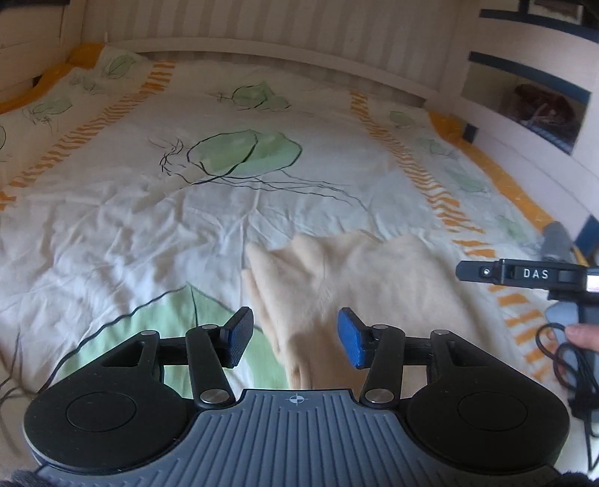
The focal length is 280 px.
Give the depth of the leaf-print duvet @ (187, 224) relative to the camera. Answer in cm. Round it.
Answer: About 32 centimetres
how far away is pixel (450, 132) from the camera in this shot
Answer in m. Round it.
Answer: About 1.06 metres
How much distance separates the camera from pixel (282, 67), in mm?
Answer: About 1046 millimetres
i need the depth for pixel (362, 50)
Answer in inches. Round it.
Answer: About 41 inches
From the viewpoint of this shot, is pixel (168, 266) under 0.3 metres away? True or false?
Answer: True
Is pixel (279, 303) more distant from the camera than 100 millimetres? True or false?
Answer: True
